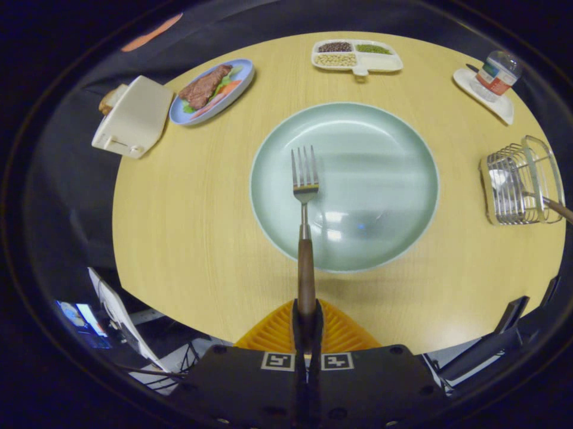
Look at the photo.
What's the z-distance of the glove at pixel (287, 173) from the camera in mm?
I don't see a glove.

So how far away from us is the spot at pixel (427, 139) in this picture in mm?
178 mm

